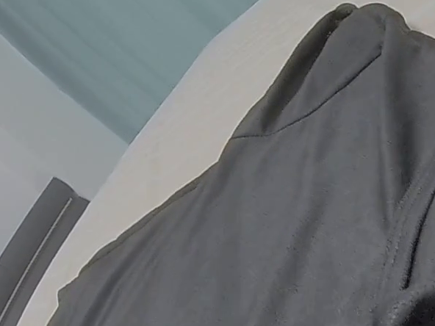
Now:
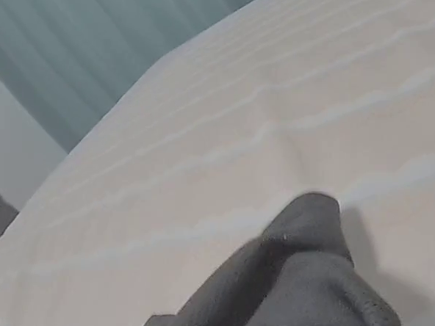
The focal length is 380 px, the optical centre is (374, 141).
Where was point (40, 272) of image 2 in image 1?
[169, 151]
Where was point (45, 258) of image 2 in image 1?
[170, 146]
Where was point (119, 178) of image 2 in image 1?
[218, 87]
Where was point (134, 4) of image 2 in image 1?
[178, 2]
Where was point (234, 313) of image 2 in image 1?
[319, 40]
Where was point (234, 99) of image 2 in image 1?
[292, 20]
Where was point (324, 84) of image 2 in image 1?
out of view
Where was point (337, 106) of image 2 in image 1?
out of view
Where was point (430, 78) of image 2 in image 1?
out of view
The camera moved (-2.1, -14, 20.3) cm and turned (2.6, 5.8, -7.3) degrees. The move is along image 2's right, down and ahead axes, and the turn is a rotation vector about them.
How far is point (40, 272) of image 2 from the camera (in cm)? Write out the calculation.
Match in image 1: (169, 151)
Lens distortion: too large to triangulate
Depth by eye ~ 30.2 cm
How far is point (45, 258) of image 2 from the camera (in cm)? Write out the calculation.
Match in image 1: (170, 146)
Lens distortion: too large to triangulate
Depth by eye ~ 32.3 cm
